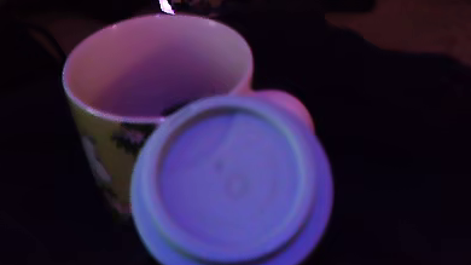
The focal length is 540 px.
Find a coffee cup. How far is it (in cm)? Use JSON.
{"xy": [145, 65], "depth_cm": 27.5}
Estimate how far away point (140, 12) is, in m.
0.448
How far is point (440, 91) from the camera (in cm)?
32.2
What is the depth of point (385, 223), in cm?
25.2
